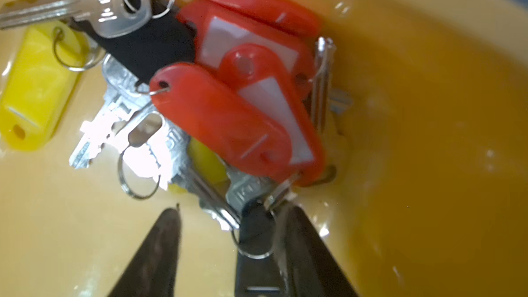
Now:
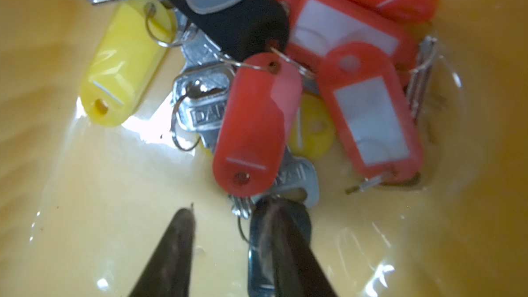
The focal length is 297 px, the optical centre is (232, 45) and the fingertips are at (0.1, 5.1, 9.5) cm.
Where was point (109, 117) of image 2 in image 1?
[28, 142]
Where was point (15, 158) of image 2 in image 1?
out of view
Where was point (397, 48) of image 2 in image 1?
[297, 59]
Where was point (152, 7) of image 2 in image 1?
[60, 31]
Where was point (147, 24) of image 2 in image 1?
[56, 49]
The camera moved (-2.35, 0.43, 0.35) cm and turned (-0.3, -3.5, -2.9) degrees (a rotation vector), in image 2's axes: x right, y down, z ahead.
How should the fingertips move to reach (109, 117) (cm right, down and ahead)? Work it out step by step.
Match in image 1: (28, 142)
Lens distortion: small
With the camera's turn undone = (28, 142) rotated by (0.3, 3.5, 2.9) degrees = (50, 127)
Parallax in x = 50 − 109 = -59 px
Pixels from centre = 50 − 232 = -182 px
Depth = (focal length × move right − pixels from centre × move ahead) / parallax = (297 × (-2.35) − (-182) × 0.35) / (-59) = (-697.95 − (-63.7)) / (-59) = -634.25 / (-59) = 10.8 cm
Right of the camera ≈ -4.4 cm
Down from the camera ≈ 2.4 cm
Offset = (right, down, depth) − fingertips = (-4.4, 2.4, 10.8) − (0.1, 5.1, 9.5) = (-4.5, -2.7, 1.3) cm
Between the fingers? no
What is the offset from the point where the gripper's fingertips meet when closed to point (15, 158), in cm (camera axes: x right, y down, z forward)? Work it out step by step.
Match in image 1: out of view, so can't triangulate
Depth ≈ 10.9 cm
Right of the camera ≈ -8.0 cm
Down from the camera ≈ 3.9 cm
Offset = (right, down, depth) − fingertips = (-8.0, 3.9, 10.9) − (0.1, 5.1, 9.5) = (-8.1, -1.2, 1.4) cm
Between the fingers? no
